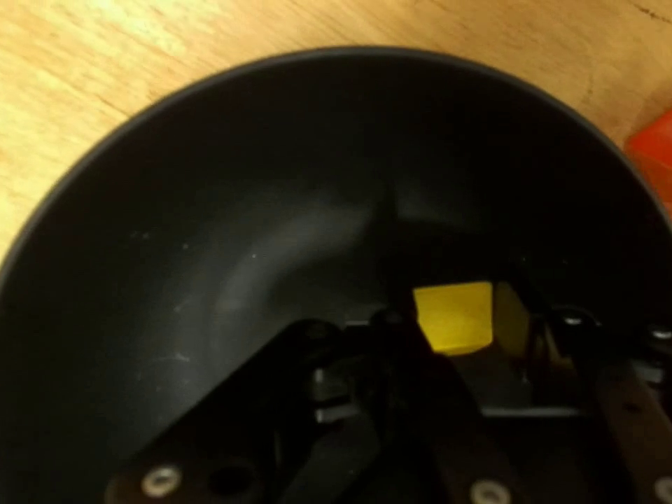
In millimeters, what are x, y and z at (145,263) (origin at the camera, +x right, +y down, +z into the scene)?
(-51, 3, 141)

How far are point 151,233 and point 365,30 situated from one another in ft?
0.30

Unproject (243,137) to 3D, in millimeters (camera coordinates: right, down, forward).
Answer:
(-22, -27, 124)

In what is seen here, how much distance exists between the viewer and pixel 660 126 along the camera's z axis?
0.17m

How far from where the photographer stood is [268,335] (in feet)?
0.57

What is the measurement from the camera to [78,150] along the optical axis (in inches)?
6.49

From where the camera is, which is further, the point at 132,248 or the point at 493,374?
the point at 493,374

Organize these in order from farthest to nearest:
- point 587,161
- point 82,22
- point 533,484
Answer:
point 82,22 → point 587,161 → point 533,484

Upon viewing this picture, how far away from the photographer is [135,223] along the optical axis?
128 millimetres

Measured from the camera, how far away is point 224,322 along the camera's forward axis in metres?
0.17

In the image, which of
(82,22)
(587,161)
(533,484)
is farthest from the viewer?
(82,22)

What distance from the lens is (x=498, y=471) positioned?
0.07m

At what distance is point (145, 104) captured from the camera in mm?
163

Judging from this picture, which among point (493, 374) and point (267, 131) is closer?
point (267, 131)

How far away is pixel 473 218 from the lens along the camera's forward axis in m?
0.16

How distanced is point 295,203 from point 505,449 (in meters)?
0.10

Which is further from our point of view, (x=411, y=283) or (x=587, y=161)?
(x=411, y=283)

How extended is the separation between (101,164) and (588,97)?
155 millimetres

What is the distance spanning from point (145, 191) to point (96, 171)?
0.02m

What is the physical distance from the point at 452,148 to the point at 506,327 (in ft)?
0.19

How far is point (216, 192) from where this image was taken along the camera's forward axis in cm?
14.1

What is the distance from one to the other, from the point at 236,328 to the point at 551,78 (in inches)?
5.33

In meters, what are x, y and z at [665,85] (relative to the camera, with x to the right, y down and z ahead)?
(0.116, -0.059, 0.175)
